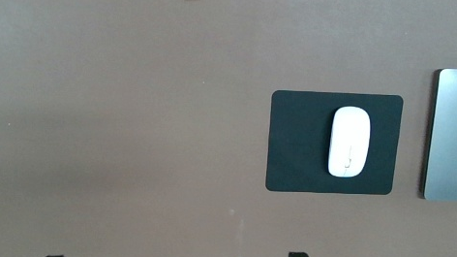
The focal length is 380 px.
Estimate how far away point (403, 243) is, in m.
0.62
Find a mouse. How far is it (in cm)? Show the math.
Location: (350, 129)
Edge pixels: (345, 176), (353, 107)
Apparent size = sqrt((353 - 345)**2 + (176 - 107)**2) = 69 px
Actual size ~ 10.8 cm
Distance from the camera = focal length * actual size / apparent size = 380 * 10.8 / 69 = 59.5 cm
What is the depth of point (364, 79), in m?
0.57
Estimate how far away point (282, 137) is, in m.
0.59
